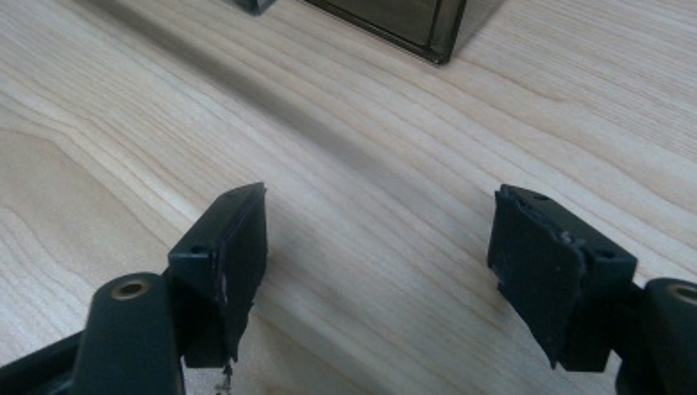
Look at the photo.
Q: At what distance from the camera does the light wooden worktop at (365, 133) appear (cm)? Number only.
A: 12.8
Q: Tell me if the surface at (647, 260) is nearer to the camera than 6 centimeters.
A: no
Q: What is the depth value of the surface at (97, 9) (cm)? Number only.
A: 15.7
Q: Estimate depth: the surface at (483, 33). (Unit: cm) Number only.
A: 15.3
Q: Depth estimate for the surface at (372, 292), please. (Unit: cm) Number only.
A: 10.3
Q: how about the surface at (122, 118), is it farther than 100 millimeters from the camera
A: yes
